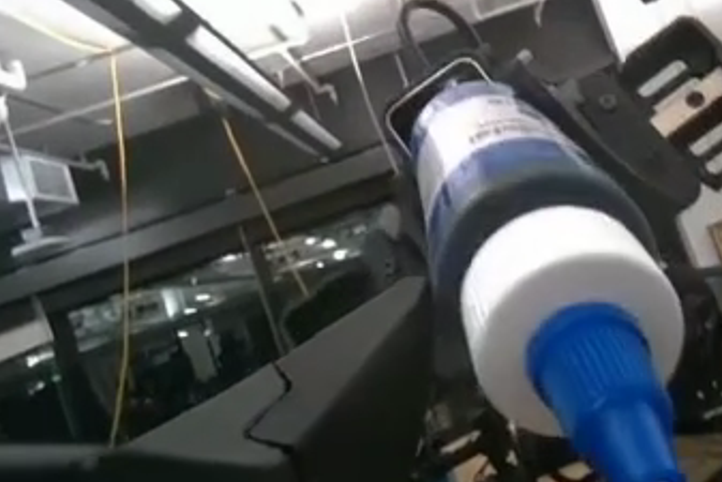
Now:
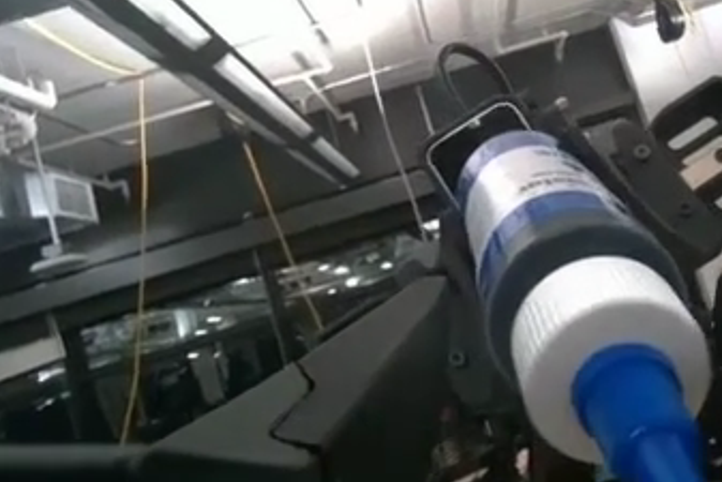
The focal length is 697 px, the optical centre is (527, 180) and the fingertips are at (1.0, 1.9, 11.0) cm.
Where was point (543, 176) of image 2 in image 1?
[493, 125]
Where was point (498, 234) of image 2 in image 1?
[446, 187]
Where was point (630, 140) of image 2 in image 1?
[597, 90]
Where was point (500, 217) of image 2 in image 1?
[448, 169]
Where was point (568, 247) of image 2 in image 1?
[522, 197]
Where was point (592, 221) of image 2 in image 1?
[547, 170]
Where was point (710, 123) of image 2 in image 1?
[680, 66]
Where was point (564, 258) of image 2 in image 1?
[517, 209]
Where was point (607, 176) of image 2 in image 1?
[569, 125]
